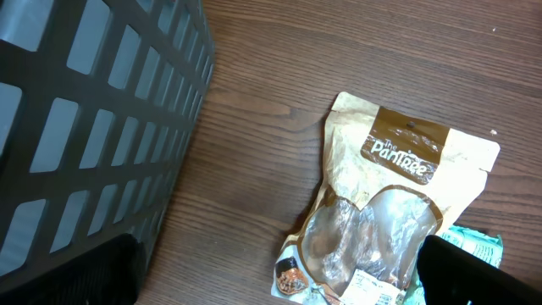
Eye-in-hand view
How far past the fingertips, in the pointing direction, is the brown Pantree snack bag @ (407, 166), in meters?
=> 0.16
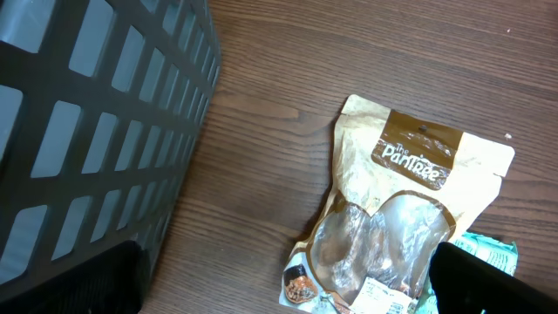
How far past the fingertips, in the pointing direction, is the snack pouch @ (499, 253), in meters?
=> 0.13
